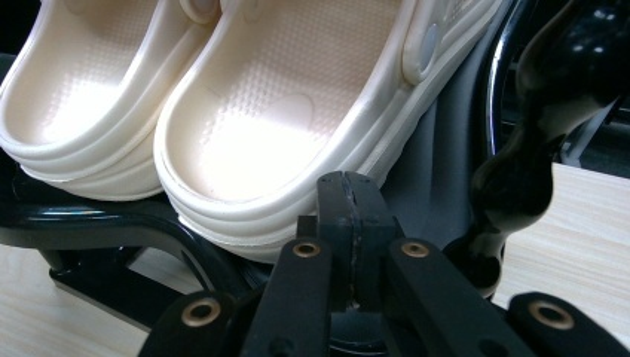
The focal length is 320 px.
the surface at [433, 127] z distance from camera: 16 centimeters
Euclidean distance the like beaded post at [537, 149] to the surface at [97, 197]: 17 centimeters
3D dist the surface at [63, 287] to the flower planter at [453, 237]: flower planter not found
